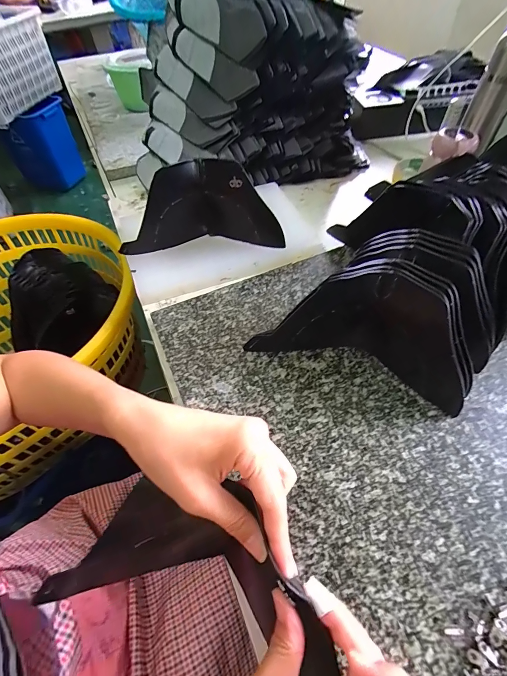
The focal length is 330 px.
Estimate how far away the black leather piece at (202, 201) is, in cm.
48.8
